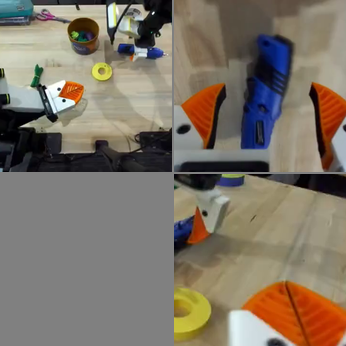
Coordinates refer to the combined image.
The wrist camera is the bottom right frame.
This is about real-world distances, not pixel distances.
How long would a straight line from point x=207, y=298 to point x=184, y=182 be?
around 17.5 cm
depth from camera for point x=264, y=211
around 76.1 cm
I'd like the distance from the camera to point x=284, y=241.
around 63.2 cm
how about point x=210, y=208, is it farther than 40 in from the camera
no
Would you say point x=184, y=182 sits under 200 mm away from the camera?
no
